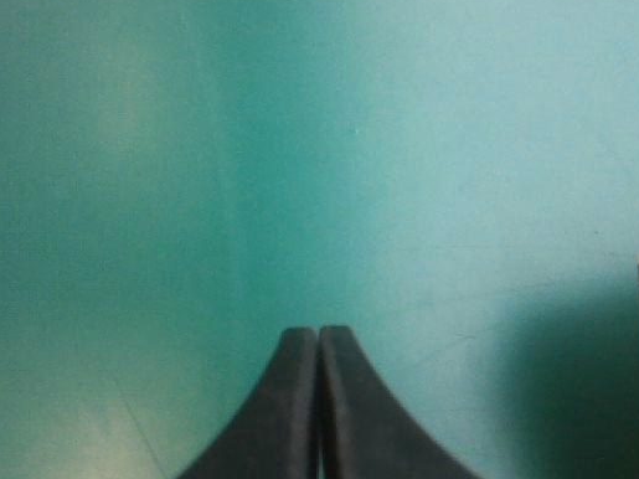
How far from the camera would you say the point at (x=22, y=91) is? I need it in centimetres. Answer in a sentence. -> The depth at the point at (x=22, y=91) is 37.0 centimetres.
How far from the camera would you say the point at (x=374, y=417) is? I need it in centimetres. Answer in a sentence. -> The depth at the point at (x=374, y=417) is 8.4 centimetres.
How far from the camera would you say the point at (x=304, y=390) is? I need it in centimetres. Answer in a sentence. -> The depth at the point at (x=304, y=390) is 9.3 centimetres.
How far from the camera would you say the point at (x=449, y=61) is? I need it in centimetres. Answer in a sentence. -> The depth at the point at (x=449, y=61) is 35.6 centimetres.
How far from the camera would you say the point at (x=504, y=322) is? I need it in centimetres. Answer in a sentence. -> The depth at the point at (x=504, y=322) is 32.4 centimetres.
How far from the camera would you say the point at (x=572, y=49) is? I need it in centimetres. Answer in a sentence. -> The depth at the point at (x=572, y=49) is 35.3 centimetres.
